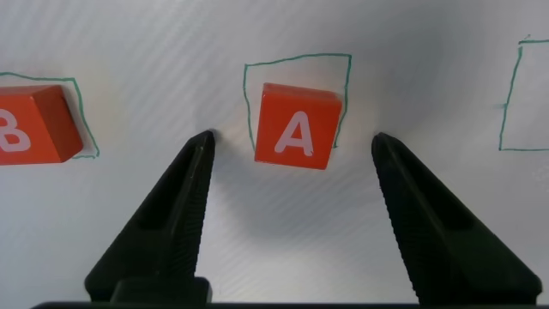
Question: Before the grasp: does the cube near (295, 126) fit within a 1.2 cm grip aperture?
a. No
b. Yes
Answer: a

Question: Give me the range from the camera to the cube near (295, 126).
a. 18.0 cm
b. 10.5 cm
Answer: b

